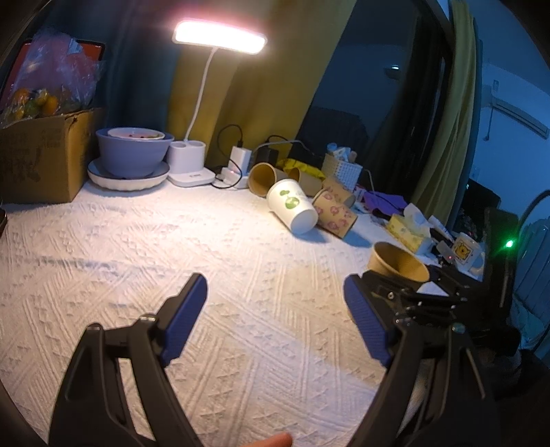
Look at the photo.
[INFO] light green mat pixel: Not in the image.
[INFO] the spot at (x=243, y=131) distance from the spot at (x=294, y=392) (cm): 52.6
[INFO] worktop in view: Yes.
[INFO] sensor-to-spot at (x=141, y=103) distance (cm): 33.3
